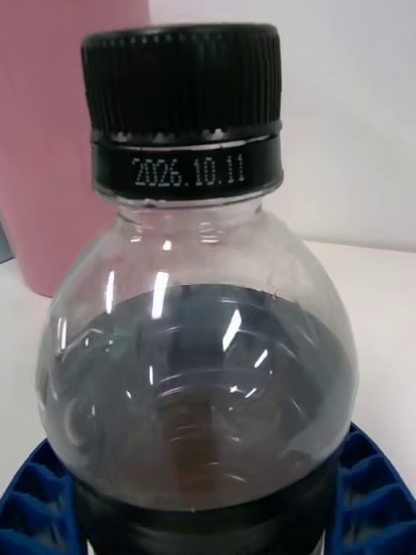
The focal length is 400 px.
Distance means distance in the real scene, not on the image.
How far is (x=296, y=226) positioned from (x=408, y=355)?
0.184 meters

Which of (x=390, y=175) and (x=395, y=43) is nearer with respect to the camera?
(x=395, y=43)

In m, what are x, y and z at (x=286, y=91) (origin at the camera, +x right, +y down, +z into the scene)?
(0.068, -0.161, 0.345)

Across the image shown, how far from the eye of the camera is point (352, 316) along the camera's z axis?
29.0 centimetres

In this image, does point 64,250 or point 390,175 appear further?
point 390,175

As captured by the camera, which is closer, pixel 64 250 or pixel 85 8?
pixel 85 8

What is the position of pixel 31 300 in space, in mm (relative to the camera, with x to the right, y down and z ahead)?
(-151, 20, 337)

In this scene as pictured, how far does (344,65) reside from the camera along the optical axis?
1.061ft

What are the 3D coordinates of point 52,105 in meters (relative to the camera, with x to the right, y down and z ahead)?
(-0.100, -0.112, 0.256)

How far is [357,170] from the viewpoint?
35.9cm

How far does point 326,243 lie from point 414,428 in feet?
0.740

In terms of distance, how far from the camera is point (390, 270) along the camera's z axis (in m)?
0.342

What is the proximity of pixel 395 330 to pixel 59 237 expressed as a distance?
25.4 centimetres

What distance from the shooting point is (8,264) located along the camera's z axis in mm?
398

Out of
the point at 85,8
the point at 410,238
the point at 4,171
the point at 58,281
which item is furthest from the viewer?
the point at 410,238

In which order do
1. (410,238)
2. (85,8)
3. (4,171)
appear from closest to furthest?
(85,8), (4,171), (410,238)

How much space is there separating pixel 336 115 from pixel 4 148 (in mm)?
265

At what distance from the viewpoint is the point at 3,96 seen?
0.823 feet

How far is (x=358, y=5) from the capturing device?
302 millimetres

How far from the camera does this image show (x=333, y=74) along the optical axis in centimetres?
32.8

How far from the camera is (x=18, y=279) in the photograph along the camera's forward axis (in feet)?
1.213

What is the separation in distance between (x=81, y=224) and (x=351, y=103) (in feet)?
0.796

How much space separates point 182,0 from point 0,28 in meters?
0.171
